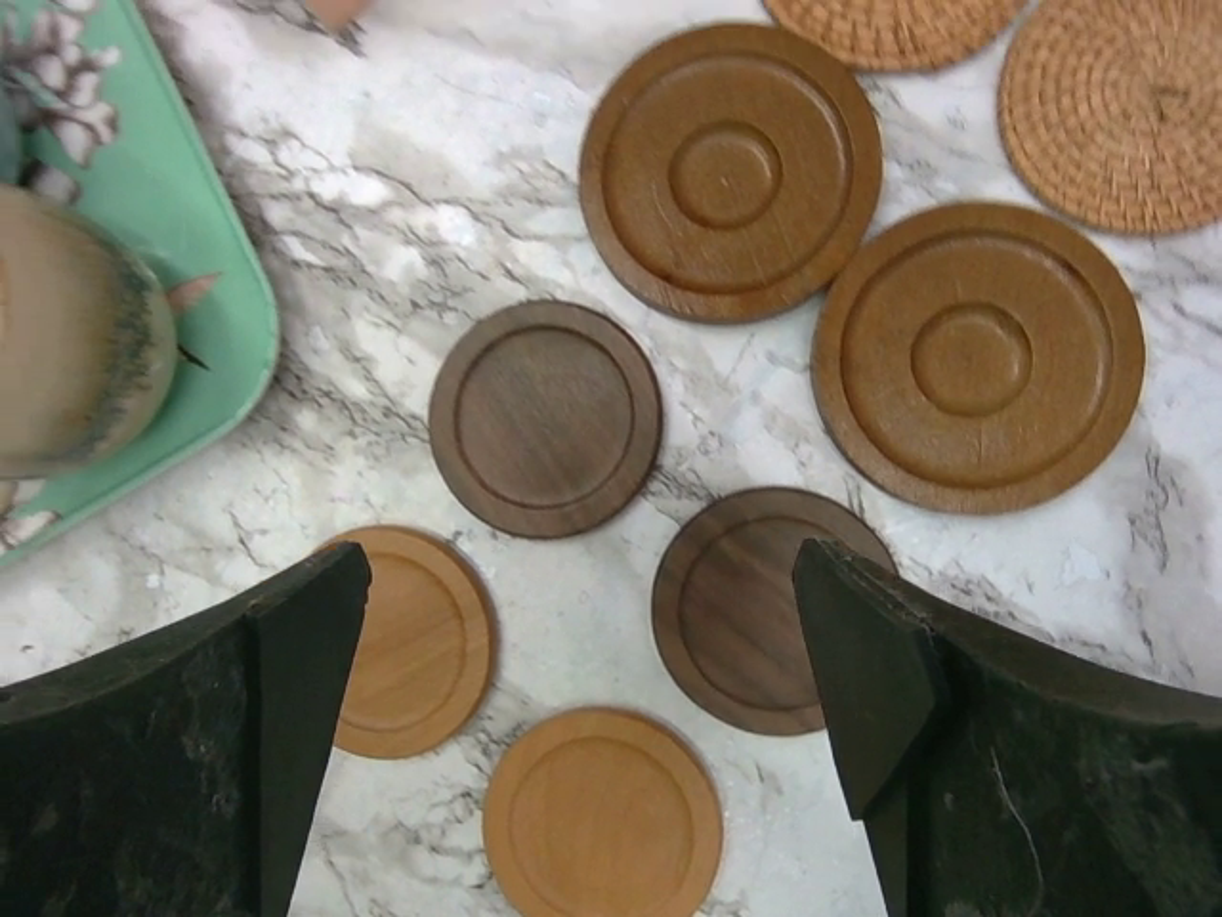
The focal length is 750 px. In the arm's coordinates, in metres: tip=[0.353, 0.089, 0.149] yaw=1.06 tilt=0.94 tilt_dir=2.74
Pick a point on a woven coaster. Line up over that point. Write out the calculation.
Woven coaster: pixel (1110, 104)
Where the gripper would land: (641, 527)
Error right in the image ≈ 0.165 m
Error up in the image ≈ 0.147 m
Image right, in the arm's axes = (cos(yaw), sin(yaw)) = (cos(1.06), sin(1.06)) = (0.489, 0.872)
Image up, in the arm's axes = (-sin(yaw), cos(yaw)) = (-0.872, 0.489)
Move = error right × image right + error up × image up = 0.165 × (0.489, 0.872) + 0.147 × (-0.872, 0.489) = (-0.047, 0.216) m
New position = tip + move = (0.353, 0.089) + (-0.047, 0.216) = (0.306, 0.305) m
Distance to move = √((-0.047)² + 0.216²) = 0.221 m
Lined up to begin with (within 0.02 m)? 0.221 ≥ 0.02, so no
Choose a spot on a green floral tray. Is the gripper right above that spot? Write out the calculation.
Green floral tray: pixel (117, 151)
Where the gripper would land: (641, 527)
Error right in the image ≈ -0.218 m
Error up in the image ≈ 0.156 m
Image right, in the arm's axes = (cos(yaw), sin(yaw)) = (cos(1.06), sin(1.06)) = (0.489, 0.872)
Image up, in the arm's axes = (-sin(yaw), cos(yaw)) = (-0.872, 0.489)
Move = error right × image right + error up × image up = -0.218 × (0.489, 0.872) + 0.156 × (-0.872, 0.489) = (-0.243, -0.114) m
New position = tip + move = (0.353, 0.089) + (-0.243, -0.114) = (0.110, -0.025) m
Distance to move = √((-0.243)² + (-0.114)²) = 0.268 m
Lined up (within 0.02 m)? 0.268 ≥ 0.02, so no
